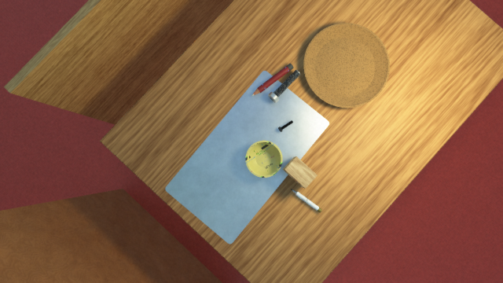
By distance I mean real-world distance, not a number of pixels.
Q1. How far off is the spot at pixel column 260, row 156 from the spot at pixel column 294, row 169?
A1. ~11 cm.

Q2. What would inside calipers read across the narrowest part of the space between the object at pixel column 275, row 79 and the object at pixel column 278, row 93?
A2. ~1 cm.

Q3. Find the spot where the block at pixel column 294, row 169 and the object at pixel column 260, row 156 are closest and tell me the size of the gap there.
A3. ~1 cm.

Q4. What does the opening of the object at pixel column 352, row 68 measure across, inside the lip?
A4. ~23 cm.

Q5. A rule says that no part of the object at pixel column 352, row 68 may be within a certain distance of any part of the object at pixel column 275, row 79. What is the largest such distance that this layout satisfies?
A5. ~3 cm.

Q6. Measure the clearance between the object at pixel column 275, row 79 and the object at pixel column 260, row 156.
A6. ~13 cm.

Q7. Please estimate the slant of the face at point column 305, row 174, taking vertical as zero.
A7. ~90 deg.

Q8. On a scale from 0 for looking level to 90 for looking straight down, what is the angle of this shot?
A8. ~86 deg.

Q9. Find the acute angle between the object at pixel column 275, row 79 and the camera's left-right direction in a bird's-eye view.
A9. ~37 deg.

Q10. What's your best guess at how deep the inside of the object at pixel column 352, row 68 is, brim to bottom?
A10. ~2 cm.

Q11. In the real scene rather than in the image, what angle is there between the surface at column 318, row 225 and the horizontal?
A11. ~0 deg.

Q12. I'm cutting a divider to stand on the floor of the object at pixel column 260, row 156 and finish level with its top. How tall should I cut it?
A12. ~3 cm.

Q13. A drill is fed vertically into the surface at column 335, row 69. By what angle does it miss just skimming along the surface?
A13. ~90 deg.

